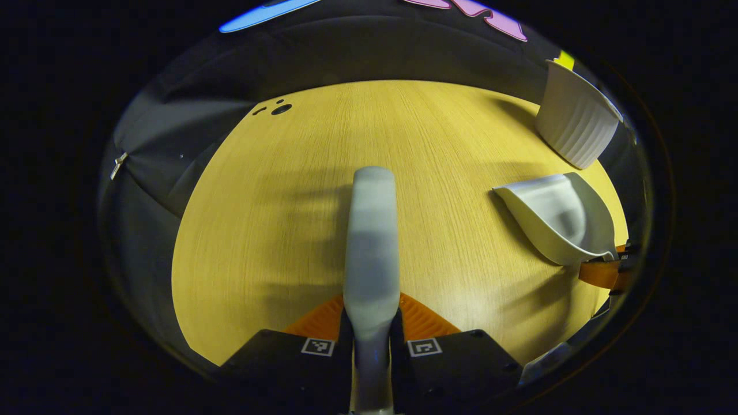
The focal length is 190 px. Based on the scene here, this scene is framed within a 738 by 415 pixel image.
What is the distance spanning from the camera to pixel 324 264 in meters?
0.162

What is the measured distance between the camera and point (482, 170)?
0.644 ft

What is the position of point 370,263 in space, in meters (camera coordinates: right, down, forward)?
(0.001, 0.038, 0.112)

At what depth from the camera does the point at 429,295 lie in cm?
13.9

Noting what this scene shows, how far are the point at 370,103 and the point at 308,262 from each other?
0.319 metres

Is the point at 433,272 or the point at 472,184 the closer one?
the point at 433,272

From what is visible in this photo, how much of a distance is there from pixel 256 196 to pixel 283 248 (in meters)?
0.095

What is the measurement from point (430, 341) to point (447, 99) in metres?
0.426

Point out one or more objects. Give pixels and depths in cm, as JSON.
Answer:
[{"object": "broom", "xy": [372, 230], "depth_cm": 12.3}, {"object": "counter", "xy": [277, 230], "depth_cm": 18.2}]

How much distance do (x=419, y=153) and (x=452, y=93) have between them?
279mm

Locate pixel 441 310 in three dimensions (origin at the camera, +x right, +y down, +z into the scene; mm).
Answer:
(64, 100, 131)

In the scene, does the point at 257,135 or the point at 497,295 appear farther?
the point at 257,135

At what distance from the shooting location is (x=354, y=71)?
33.2 centimetres

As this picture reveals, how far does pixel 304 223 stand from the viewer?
0.603 feet

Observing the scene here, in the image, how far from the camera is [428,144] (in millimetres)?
224

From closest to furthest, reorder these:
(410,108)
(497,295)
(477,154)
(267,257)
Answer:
(497,295) → (267,257) → (477,154) → (410,108)

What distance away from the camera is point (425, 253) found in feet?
0.518

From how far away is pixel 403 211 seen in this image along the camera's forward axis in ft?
0.593
